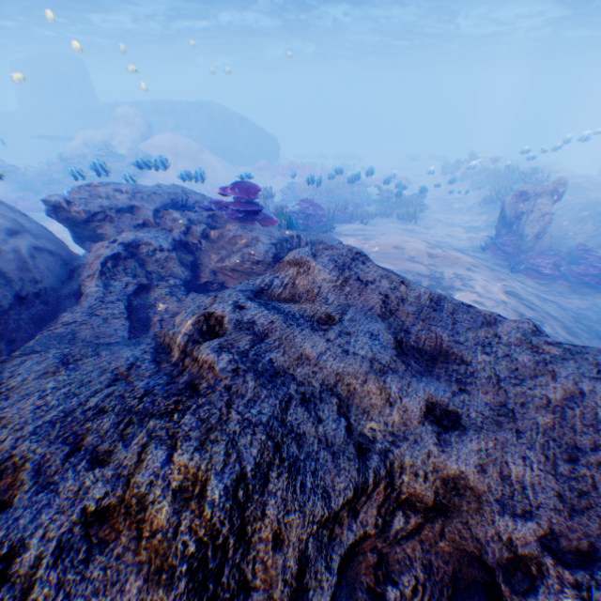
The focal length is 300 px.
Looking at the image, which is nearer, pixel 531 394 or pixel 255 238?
pixel 531 394

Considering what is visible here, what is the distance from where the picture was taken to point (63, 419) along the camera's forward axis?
1497mm

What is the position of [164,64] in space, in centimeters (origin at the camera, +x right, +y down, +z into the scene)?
(-2153, -3748, 4769)

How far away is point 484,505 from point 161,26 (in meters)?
41.3

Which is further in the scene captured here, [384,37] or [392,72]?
[392,72]

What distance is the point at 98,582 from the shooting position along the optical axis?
3.51ft

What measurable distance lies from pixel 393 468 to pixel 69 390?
1.84m

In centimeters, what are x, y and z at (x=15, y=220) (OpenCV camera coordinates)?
(-416, -117, 438)

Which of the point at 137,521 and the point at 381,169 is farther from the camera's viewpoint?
the point at 381,169

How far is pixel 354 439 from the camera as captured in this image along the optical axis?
1624mm

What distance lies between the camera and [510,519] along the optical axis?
62.2 inches

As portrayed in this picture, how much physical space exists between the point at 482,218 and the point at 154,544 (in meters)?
19.5

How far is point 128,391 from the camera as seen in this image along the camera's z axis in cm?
165

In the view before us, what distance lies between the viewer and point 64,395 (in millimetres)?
1626

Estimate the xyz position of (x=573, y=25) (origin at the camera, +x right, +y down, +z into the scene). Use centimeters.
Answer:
(2658, -2676, 2928)

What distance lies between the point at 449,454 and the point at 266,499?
43.1 inches

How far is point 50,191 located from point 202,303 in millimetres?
20922

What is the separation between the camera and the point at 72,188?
5922mm

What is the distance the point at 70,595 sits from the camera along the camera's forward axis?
40.4 inches

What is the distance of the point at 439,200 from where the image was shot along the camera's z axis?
21047mm

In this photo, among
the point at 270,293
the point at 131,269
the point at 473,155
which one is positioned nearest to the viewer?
the point at 270,293

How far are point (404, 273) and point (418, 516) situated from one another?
615 centimetres

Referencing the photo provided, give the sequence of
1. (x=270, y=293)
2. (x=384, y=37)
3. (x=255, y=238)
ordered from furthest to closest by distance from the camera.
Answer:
(x=384, y=37), (x=255, y=238), (x=270, y=293)
